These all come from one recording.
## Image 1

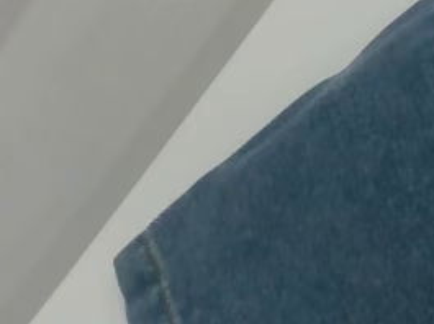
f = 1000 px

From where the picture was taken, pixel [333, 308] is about 10.4 inches away.
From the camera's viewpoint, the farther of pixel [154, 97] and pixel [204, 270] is pixel [154, 97].
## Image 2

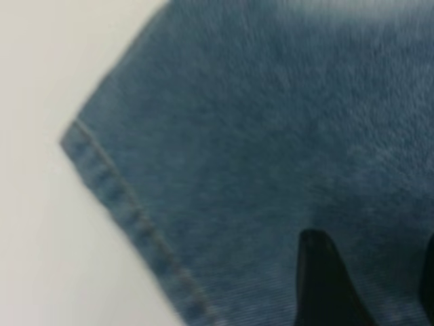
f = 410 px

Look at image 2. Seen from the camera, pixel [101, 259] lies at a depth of 7.3 inches.
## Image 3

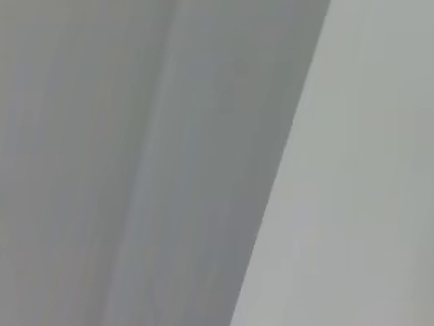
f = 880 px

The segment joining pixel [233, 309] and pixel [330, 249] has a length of 2.9 inches.
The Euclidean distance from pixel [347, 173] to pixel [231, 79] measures 3.2 inches.
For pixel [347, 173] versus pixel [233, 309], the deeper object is pixel [233, 309].
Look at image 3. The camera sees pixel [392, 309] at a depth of 12.7 inches.
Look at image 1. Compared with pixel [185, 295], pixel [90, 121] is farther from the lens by 2.4 inches.
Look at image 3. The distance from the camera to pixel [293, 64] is 14.4 inches.
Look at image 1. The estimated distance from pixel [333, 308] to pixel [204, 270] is 2.0 inches.
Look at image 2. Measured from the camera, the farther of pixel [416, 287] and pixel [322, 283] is pixel [416, 287].
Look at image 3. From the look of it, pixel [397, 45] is 12.7 inches from the camera.
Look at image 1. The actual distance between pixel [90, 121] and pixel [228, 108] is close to 2.3 inches.
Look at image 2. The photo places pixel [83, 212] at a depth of 7.5 inches.
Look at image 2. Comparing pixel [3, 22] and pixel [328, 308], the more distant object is pixel [3, 22].
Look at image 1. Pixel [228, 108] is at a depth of 12.9 inches.
